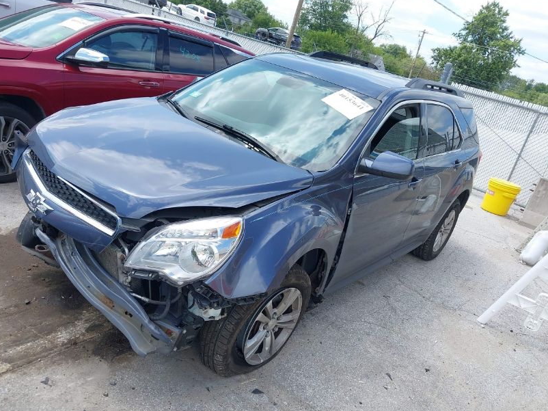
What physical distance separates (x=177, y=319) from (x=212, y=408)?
632 millimetres

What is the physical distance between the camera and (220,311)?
2.44 metres

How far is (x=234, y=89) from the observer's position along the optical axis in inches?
151

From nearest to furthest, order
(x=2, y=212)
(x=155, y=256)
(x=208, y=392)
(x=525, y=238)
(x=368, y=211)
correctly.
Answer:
(x=155, y=256), (x=208, y=392), (x=368, y=211), (x=2, y=212), (x=525, y=238)

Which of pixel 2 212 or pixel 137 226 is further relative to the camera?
pixel 2 212

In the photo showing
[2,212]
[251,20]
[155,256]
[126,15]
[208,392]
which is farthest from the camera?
[251,20]

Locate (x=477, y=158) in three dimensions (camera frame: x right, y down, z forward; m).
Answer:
(2.39, -0.55, 5.53)

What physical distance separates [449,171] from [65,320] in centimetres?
366

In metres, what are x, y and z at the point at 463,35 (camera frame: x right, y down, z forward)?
(20.31, -18.15, 50.65)

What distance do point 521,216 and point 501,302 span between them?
5339 mm

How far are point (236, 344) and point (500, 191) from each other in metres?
7.73

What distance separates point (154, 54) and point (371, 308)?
3.90 meters

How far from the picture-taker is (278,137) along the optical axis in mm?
3241

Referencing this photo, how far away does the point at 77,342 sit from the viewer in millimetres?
2936

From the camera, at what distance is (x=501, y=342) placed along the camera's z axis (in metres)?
4.34

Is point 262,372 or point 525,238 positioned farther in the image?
point 525,238

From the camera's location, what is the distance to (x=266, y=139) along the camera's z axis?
10.6 feet

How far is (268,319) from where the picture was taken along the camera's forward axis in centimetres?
291

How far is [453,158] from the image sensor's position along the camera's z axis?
4750 mm

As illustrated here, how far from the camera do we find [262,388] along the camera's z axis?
2.96 metres

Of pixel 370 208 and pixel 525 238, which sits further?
pixel 525 238

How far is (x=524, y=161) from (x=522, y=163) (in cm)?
7

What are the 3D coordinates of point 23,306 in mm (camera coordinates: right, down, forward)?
(-1670, 670, 3139)
